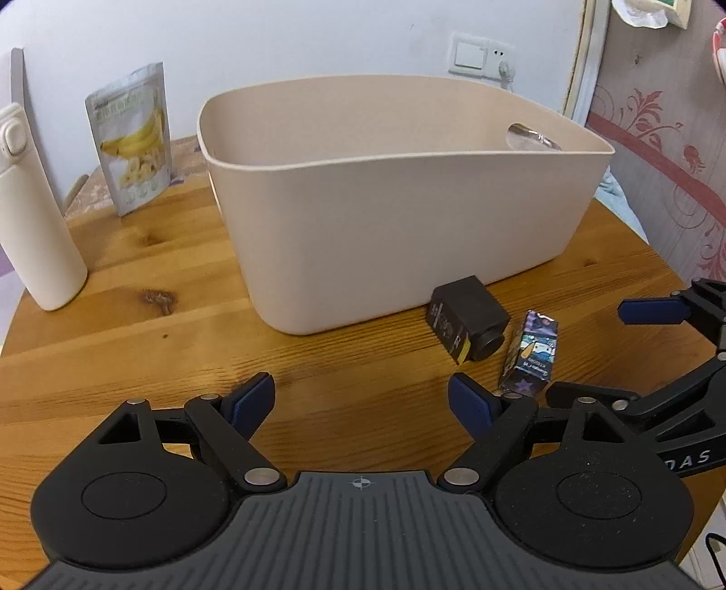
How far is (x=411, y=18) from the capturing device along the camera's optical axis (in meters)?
0.451

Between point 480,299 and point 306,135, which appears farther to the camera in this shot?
point 306,135

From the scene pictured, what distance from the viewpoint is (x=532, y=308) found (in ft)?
0.771

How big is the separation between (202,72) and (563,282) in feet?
1.893

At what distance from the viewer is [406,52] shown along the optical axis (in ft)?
1.642

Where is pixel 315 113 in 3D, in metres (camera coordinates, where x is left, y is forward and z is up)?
(0.044, 0.281, 0.171)

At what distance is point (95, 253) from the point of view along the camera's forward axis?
0.864 ft

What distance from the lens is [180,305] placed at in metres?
0.223

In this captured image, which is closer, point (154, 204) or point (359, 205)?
point (359, 205)

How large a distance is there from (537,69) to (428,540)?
34.97 inches

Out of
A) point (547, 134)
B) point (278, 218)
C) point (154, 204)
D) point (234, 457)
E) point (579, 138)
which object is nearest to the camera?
point (234, 457)

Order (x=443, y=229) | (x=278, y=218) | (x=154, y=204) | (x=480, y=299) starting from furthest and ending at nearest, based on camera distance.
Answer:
(x=154, y=204)
(x=480, y=299)
(x=443, y=229)
(x=278, y=218)

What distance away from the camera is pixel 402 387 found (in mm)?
189

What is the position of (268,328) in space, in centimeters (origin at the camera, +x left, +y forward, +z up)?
(6.0, 21.3, -2.0)

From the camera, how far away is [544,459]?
0.060 m

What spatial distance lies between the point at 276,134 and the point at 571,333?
0.986 feet

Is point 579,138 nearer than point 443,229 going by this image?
No

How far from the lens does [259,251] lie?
149 millimetres

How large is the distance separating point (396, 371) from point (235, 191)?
0.434 feet

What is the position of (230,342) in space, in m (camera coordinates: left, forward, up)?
(0.084, 0.204, -0.029)

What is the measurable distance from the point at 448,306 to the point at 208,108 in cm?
22.0

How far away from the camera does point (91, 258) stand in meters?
0.259

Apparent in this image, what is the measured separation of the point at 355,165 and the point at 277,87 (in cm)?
19.9
